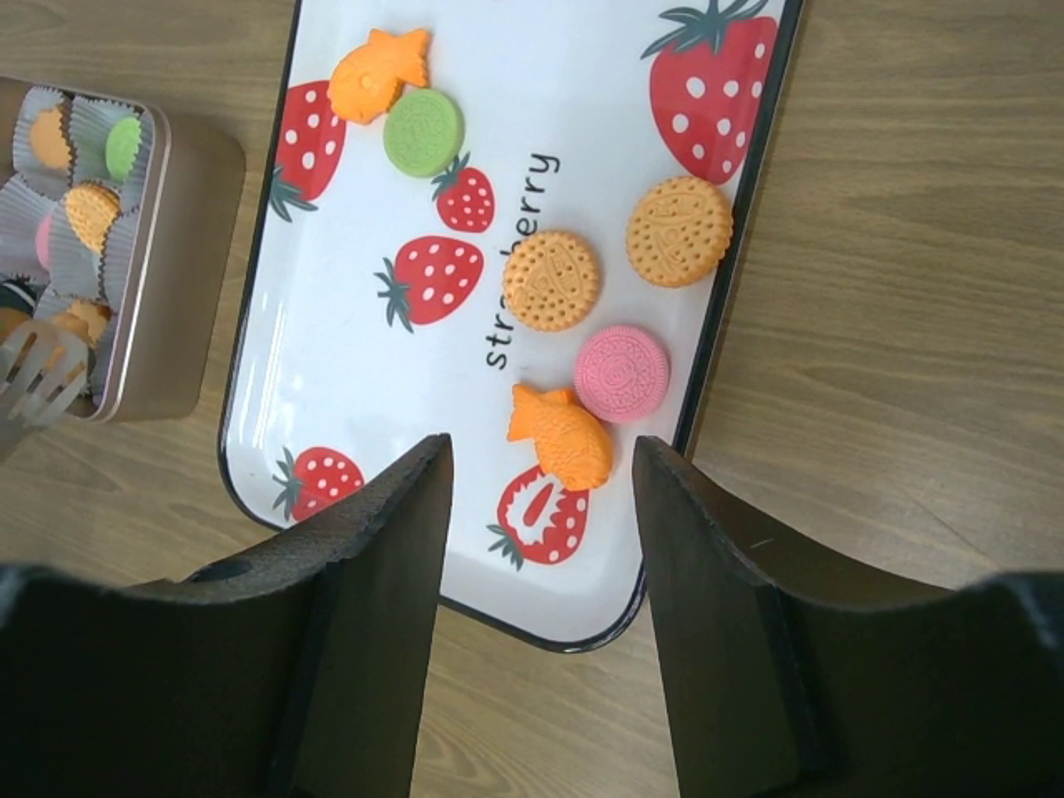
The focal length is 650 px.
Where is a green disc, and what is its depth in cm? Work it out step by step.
Pixel: (423, 128)
Opposite edges: (423, 90), (423, 177)
Apparent span = 177 - 90 = 87 px
Actual span ≈ 4.3 cm
Depth = focal length * actual span / apparent span = 650 * 4.3 / 87 = 32.1 cm
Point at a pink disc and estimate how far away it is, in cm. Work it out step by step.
Pixel: (622, 366)
Opposite edges: (622, 326), (622, 421)
Apparent span = 421 - 326 = 95 px
Actual span ≈ 4.3 cm
Depth = focal length * actual span / apparent span = 650 * 4.3 / 95 = 29.4 cm
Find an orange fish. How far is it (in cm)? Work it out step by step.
Pixel: (574, 448)
Opposite edges: (514, 391), (609, 477)
Apparent span = sqrt((609 - 514)^2 + (477 - 391)^2) = 128 px
Actual span ≈ 6.2 cm
Depth = focal length * actual span / apparent span = 650 * 6.2 / 128 = 31.5 cm
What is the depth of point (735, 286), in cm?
28.5
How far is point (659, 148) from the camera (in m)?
0.29
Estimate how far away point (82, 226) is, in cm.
40.3
